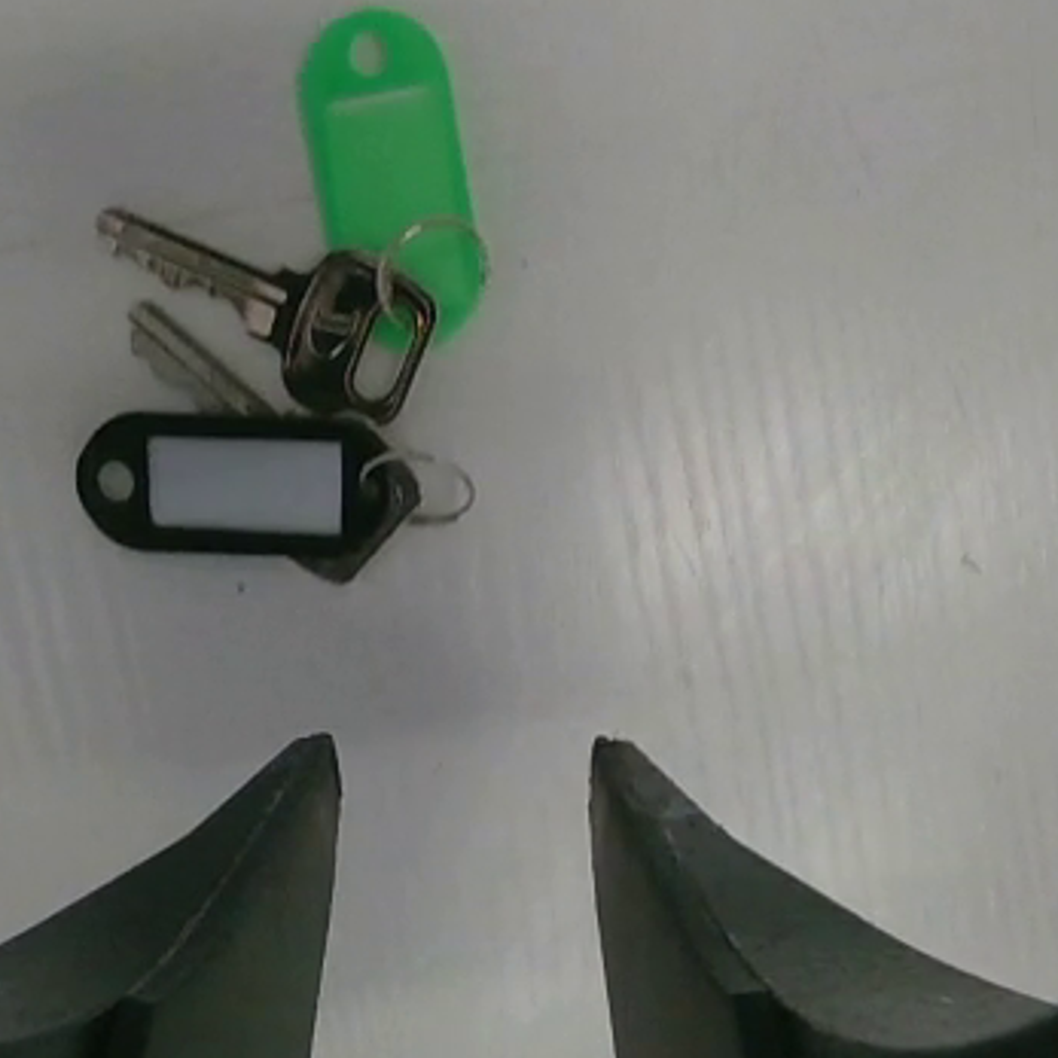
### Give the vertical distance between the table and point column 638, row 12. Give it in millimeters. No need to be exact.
0

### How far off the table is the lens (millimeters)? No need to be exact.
190

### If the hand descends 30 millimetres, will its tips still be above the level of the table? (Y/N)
Y

